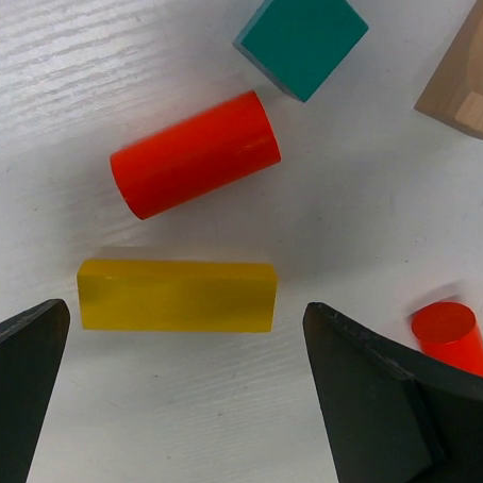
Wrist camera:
Which way should a wrist camera swing, left or right, to re-center its view from the teal cube seen at (296,39) to the yellow block seen at (126,295)? left
If objects are stored in an array ordered by image column, with index 0 at the left, which gets the last index: the teal cube seen at (296,39) or the yellow block seen at (126,295)? the teal cube
In pixel coordinates with the origin at the top-left and y increasing downward, which has the smaller y value: the red cylinder seen at (222,144) or the yellow block seen at (126,295)? the red cylinder
